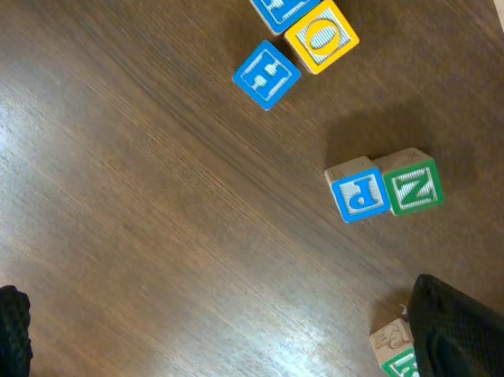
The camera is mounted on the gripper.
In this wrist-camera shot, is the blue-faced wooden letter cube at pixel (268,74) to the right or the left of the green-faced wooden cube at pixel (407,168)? left
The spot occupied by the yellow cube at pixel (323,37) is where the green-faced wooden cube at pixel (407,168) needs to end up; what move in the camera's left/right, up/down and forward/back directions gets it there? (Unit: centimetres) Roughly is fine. 5 centimetres to the left, then 7 centimetres up, then 1 centimetre back
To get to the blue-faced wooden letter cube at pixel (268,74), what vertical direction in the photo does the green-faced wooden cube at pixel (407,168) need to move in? up
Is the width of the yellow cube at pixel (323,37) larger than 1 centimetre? yes
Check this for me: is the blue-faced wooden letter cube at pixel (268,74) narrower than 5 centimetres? yes
